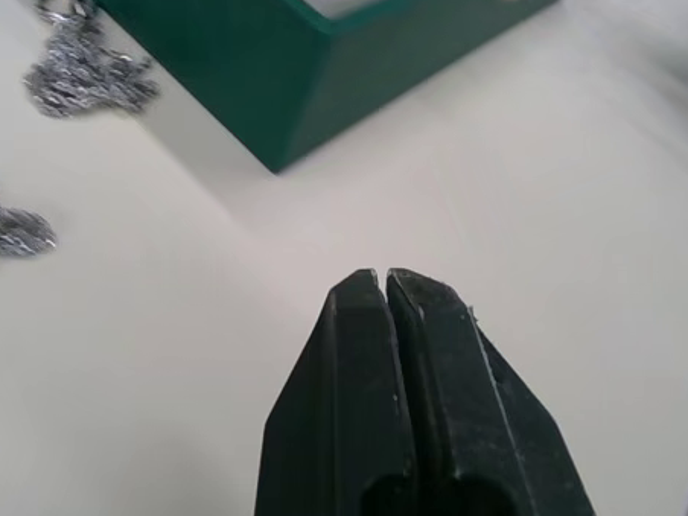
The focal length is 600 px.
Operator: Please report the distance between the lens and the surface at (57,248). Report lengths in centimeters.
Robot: 15.8 cm.
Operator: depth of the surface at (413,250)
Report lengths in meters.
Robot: 0.195 m.
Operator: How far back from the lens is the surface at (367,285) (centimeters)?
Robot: 8.7 cm.
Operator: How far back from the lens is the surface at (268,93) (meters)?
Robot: 0.171 m.
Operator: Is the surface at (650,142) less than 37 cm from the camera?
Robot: Yes.
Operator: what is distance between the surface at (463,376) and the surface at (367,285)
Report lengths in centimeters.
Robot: 2.4 cm.
